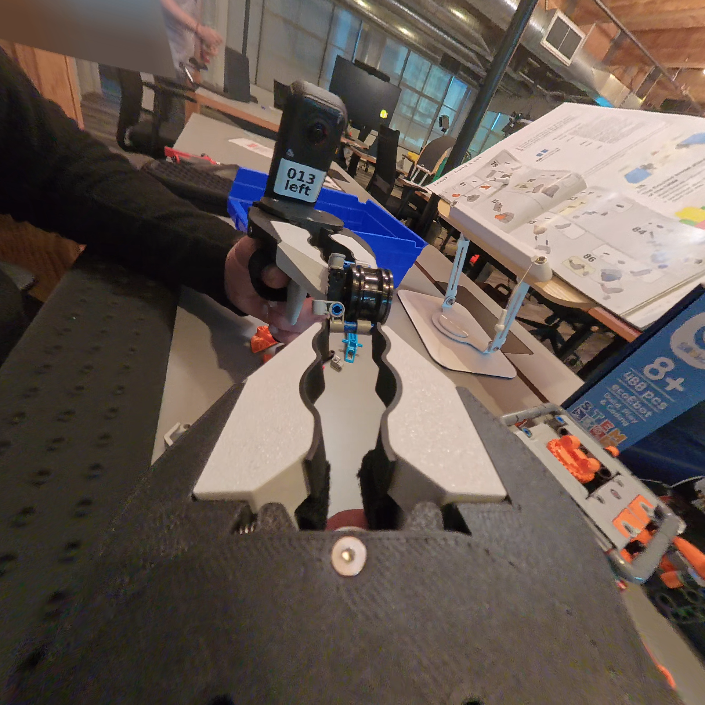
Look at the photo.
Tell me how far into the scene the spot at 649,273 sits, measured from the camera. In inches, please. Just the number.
11.7

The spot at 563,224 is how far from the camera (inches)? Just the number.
14.5

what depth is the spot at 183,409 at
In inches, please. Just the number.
9.8

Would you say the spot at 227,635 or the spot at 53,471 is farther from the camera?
spot at 53,471

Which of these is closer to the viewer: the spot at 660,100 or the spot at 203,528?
spot at 203,528

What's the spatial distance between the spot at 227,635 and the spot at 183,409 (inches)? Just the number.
9.6

